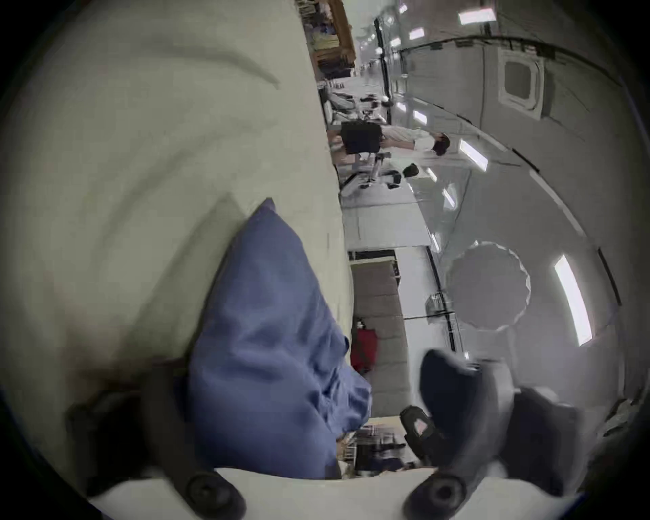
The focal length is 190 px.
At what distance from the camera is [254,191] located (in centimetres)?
13.8

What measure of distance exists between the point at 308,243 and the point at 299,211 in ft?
0.194

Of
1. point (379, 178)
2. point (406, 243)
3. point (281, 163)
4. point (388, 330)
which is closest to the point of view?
point (281, 163)

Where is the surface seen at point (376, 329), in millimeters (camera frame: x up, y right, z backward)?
(-436, 321, -1138)

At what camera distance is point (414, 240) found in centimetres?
293.7

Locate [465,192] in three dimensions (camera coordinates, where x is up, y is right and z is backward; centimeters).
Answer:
(260.7, 532.1, -575.0)

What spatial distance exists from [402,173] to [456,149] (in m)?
4.459

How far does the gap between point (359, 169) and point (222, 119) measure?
8.957 feet

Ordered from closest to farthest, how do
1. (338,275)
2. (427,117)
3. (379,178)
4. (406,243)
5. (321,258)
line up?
(321,258)
(338,275)
(379,178)
(406,243)
(427,117)

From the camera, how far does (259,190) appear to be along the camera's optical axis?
0.478ft

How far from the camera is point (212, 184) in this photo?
0.292 ft

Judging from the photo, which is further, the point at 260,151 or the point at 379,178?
the point at 379,178

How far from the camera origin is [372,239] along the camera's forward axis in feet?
10.130

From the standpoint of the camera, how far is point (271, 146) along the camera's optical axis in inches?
6.73

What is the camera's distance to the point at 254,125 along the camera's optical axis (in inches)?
5.25

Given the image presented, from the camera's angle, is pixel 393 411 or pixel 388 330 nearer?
pixel 393 411

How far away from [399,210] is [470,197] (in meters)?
4.725

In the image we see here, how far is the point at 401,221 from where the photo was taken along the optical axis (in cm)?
316.6

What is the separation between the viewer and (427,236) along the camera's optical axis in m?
2.937

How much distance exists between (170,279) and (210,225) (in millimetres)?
38

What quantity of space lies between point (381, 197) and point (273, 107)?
3.721m

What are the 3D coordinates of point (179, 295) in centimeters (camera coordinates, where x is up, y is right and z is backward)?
(-1.4, -6.0, -6.4)

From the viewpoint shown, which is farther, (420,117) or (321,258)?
(420,117)
